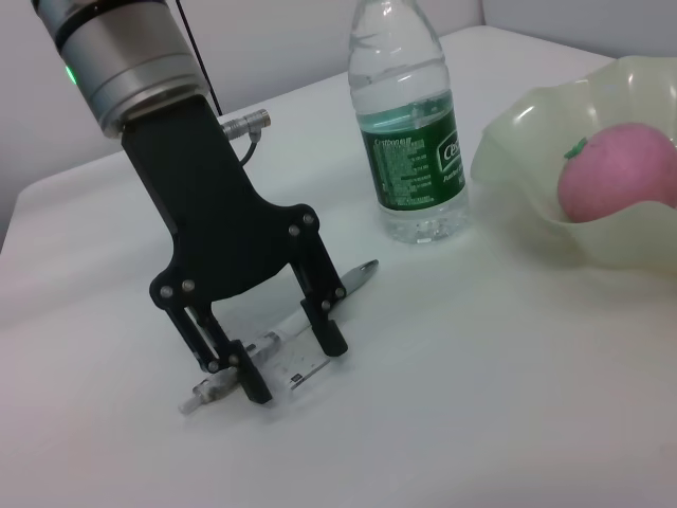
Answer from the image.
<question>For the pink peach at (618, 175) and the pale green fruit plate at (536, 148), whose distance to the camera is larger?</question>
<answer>the pale green fruit plate</answer>
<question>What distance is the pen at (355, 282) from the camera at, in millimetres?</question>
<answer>397mm</answer>
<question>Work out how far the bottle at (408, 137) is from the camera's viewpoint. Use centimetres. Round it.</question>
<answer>38cm</answer>
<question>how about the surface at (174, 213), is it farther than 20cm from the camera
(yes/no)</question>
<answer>yes</answer>
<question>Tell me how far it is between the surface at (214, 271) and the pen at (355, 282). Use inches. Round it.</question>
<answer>5in</answer>
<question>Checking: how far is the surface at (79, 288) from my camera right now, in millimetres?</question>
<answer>494mm</answer>
